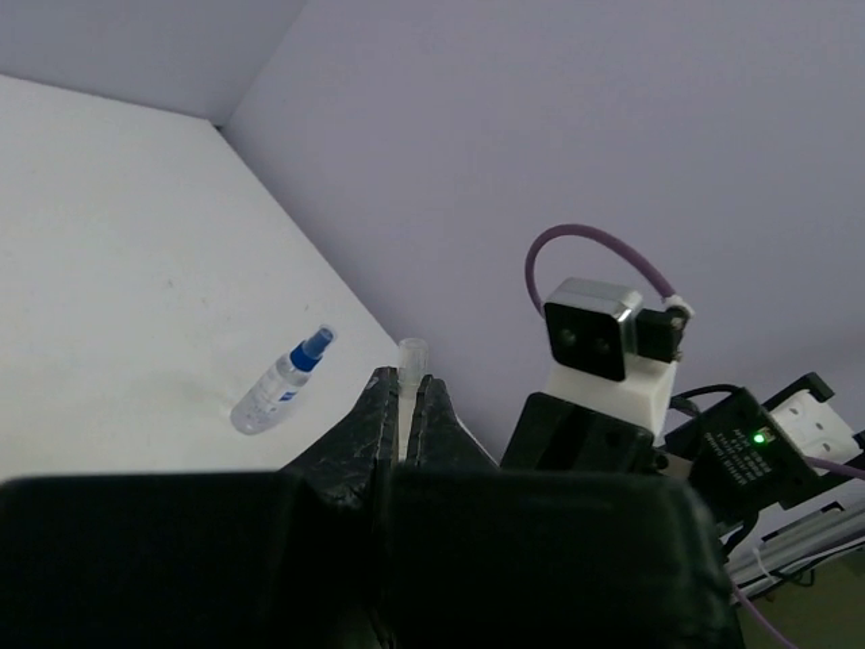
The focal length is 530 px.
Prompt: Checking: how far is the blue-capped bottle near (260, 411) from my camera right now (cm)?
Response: 46 centimeters.

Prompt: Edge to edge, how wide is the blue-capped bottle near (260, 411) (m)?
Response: 0.03 meters.

